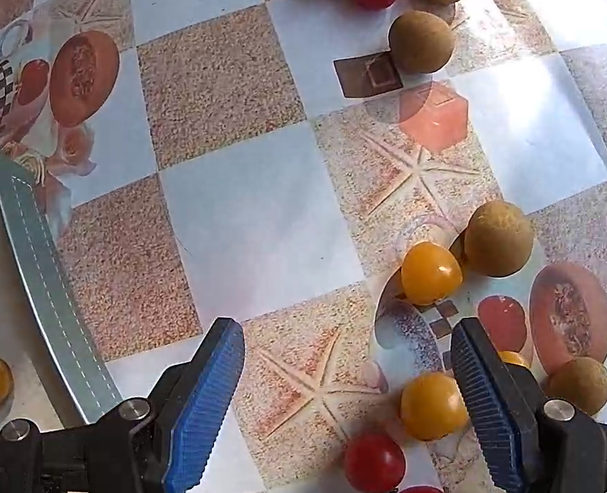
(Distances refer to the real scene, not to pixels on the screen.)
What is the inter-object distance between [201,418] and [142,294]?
0.277 ft

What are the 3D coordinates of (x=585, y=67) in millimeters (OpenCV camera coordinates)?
(135, -85, 160)

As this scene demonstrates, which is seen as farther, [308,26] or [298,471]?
[308,26]

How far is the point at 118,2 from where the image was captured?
17.8 centimetres

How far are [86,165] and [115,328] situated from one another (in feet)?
0.23

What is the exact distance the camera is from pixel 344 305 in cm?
15.4

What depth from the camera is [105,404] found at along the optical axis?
135 millimetres

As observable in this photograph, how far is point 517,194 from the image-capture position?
0.15 m

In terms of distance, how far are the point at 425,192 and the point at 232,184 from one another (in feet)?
0.24

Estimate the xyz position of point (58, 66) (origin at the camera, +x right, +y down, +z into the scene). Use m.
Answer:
(-0.126, -0.087, 0.176)

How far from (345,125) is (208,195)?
60 mm

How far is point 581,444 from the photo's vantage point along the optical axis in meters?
0.06

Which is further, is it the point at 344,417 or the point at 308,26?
the point at 308,26

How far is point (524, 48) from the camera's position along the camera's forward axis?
0.16 meters

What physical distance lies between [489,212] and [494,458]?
0.287ft

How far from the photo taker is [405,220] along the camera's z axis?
15.7 cm

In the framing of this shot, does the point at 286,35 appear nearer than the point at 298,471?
No

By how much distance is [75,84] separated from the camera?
6.81 inches

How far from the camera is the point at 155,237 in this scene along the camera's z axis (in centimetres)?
16.1

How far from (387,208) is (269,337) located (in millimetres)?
65

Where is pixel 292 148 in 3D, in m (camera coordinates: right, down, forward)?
(-0.005, -0.038, 0.163)
